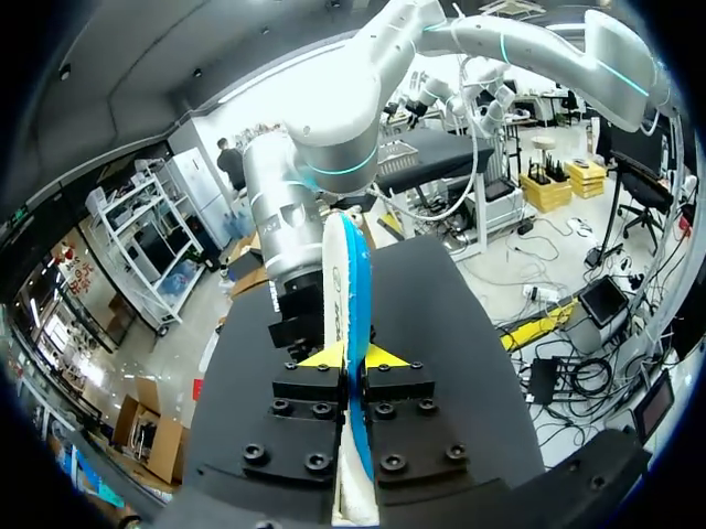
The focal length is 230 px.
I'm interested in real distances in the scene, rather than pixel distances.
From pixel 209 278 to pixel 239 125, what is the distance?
3.22 m

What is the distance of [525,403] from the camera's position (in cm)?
21.9

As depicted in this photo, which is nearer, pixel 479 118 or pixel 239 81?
pixel 479 118

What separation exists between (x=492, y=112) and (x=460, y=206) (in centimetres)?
82.2

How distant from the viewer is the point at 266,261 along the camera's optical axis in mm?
292

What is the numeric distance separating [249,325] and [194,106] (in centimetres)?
485.8

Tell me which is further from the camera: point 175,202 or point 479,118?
point 175,202

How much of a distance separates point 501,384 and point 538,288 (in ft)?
3.85

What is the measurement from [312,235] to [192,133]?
489.7cm

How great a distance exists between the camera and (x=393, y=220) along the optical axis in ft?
6.97

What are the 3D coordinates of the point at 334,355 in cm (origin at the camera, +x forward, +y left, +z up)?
(9.7, 0.9, -4.3)

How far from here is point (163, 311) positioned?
226.5 cm

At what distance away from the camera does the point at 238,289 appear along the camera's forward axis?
127.7 cm

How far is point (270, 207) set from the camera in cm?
28.8

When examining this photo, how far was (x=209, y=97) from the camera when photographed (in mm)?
2973

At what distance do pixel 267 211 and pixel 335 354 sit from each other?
0.799 ft

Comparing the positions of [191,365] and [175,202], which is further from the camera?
[175,202]

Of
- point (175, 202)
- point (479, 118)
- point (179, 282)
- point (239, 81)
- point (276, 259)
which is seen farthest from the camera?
point (239, 81)

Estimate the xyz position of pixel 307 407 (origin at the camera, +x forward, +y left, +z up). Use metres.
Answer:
(0.068, 0.017, -0.052)

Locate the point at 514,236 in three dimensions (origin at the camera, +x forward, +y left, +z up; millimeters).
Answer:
(1507, -1242, 174)

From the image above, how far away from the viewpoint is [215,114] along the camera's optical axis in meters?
3.56

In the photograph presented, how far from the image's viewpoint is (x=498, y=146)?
1.39m

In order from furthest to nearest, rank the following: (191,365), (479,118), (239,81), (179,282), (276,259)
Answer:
1. (239,81)
2. (179,282)
3. (191,365)
4. (479,118)
5. (276,259)
